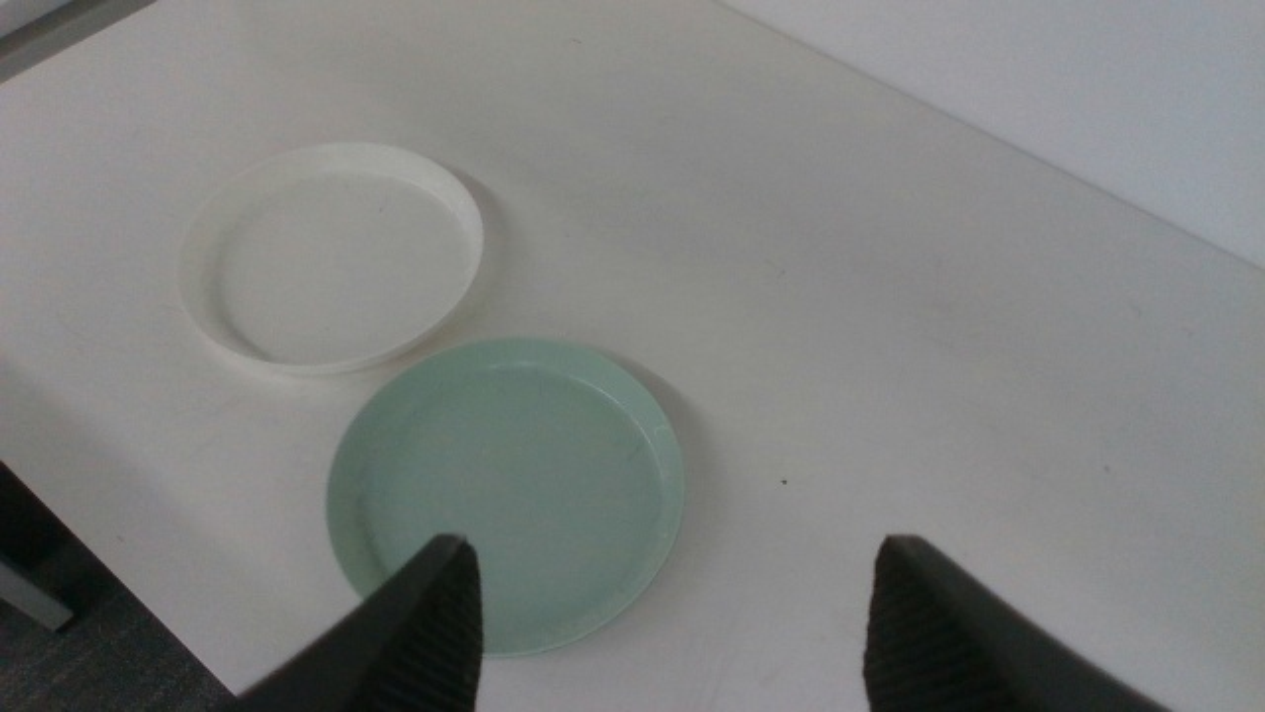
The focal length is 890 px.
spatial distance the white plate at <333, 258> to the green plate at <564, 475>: 219 mm
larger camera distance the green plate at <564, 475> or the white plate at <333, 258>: The white plate
